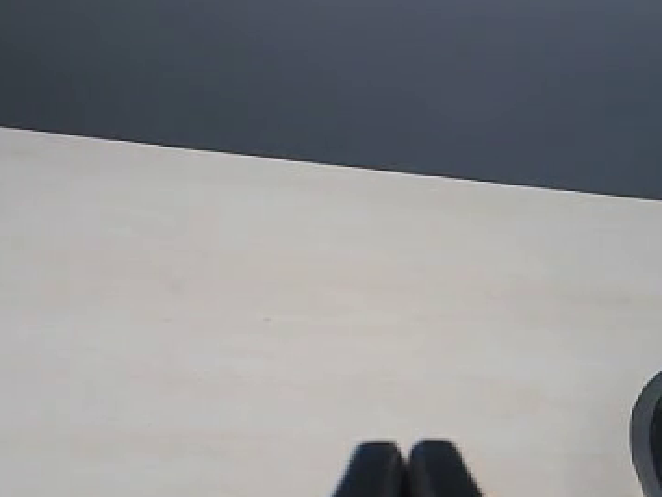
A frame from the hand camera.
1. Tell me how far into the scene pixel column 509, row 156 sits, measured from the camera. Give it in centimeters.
About 107.5 cm
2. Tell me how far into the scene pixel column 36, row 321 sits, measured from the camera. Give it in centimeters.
About 48.5 cm
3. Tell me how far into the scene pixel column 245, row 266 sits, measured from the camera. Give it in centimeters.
About 56.5 cm
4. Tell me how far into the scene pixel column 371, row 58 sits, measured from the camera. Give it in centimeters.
About 101.4 cm
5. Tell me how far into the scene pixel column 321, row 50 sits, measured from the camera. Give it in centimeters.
About 100.7 cm
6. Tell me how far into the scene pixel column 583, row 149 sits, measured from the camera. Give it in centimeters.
About 107.5 cm
